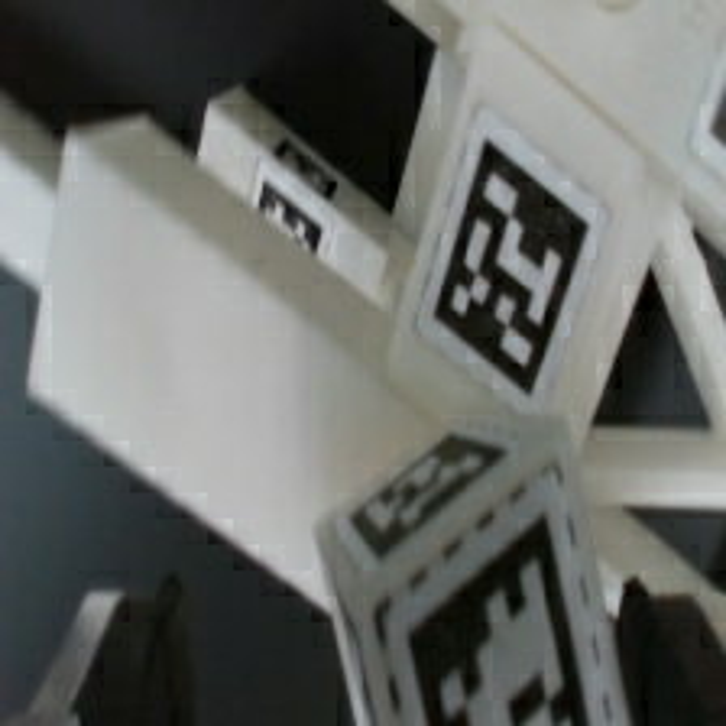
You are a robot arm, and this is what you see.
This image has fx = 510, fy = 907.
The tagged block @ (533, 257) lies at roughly 84 millimetres from the camera.
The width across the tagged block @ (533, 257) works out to 39 millimetres.
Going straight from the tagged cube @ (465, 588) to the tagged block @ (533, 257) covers 39 millimetres.
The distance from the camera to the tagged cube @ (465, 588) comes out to 58 millimetres.
